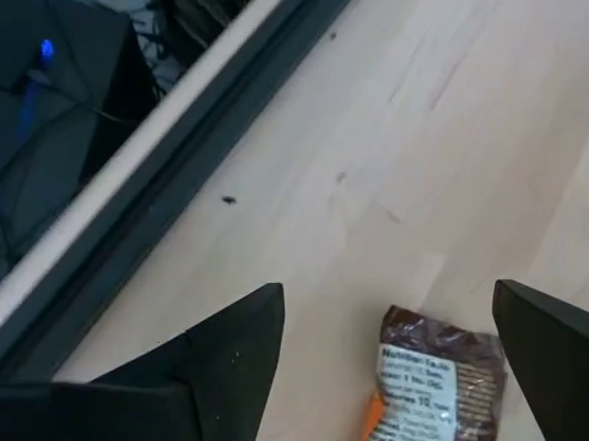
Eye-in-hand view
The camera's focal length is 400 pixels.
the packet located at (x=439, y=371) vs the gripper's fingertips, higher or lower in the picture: lower
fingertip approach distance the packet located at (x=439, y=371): 43 millimetres
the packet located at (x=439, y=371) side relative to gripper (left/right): right
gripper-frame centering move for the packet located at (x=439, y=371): 29 millimetres right and 63 millimetres down
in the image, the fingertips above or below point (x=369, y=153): below
